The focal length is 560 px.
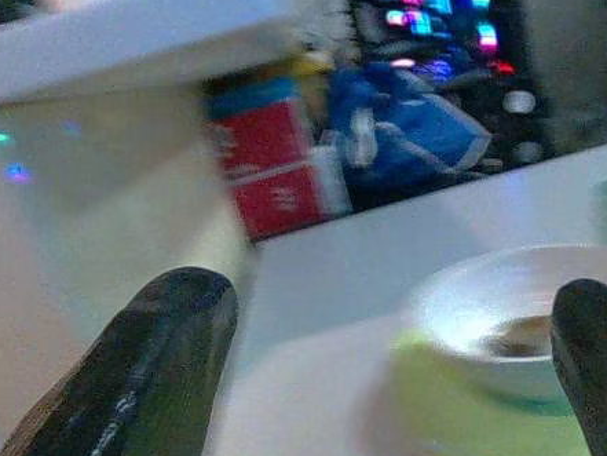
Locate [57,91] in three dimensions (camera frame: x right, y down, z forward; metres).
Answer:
(-0.153, -0.085, 0.368)

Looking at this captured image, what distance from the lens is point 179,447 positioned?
78 millimetres

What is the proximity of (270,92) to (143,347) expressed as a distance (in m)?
0.868

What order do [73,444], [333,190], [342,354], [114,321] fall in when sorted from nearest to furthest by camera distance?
[73,444] → [114,321] → [342,354] → [333,190]

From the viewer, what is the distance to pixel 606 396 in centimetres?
8.0

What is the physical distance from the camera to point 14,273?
33.7cm

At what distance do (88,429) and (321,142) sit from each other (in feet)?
3.077

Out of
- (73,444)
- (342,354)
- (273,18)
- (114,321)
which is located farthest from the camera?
(342,354)

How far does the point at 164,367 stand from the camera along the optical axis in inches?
2.83

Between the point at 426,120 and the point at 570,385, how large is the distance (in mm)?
909

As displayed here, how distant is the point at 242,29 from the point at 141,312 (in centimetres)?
28.7

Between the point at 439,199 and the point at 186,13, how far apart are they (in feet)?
1.888

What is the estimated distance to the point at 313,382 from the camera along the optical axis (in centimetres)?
44.4

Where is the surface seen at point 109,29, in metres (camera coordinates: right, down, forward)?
(-0.109, -0.112, 0.331)

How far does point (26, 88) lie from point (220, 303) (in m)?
0.288

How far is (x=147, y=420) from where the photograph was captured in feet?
0.218

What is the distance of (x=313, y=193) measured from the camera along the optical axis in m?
0.907

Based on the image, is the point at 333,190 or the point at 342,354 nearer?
the point at 342,354

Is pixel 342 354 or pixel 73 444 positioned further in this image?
pixel 342 354

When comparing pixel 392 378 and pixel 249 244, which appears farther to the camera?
pixel 249 244

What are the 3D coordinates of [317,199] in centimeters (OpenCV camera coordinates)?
(2.4, -4.6, 91.0)

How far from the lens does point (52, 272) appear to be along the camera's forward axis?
0.345 meters

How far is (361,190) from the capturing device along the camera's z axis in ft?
3.146
